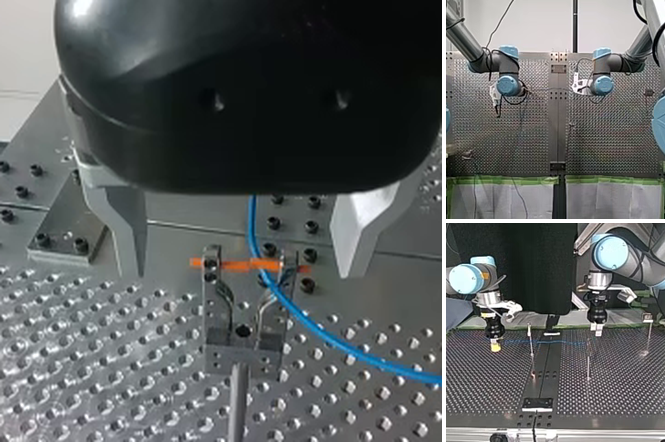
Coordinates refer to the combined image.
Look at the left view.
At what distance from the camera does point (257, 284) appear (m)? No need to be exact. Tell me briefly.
From the viewpoint of this photo, point (257, 284) is 0.40 m away.

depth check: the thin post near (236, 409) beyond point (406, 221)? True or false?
False.

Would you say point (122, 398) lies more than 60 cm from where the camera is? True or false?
False.

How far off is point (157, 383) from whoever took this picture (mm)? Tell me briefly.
Relative to the camera, point (157, 383) sits at a depth of 339 mm.

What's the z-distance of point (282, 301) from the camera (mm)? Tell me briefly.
From where the picture was taken, point (282, 301) is about 200 mm away.

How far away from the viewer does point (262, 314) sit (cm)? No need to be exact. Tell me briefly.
Relative to the camera, point (262, 314) sits at a depth of 21 cm.

